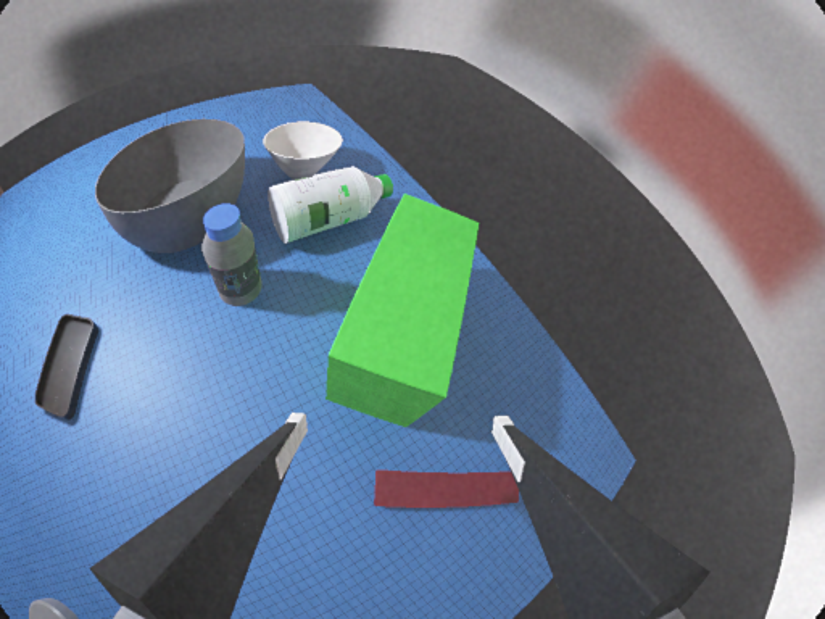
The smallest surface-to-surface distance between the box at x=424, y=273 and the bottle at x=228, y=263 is 10 centimeters.
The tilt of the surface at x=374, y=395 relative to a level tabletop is 90 degrees.
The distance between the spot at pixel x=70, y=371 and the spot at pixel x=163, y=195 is 25 centimeters.
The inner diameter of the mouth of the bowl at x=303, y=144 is 10 centimeters.
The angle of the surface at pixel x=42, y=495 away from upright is 90 degrees.
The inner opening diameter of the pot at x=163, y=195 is 18 centimeters.
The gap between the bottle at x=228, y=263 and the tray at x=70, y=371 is 15 centimeters.
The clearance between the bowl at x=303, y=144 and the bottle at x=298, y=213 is 3 centimeters.
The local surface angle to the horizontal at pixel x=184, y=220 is 84 degrees.
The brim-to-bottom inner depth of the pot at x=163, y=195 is 8 centimeters.
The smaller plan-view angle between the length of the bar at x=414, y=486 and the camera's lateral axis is 2 degrees.
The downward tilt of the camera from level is 55 degrees.
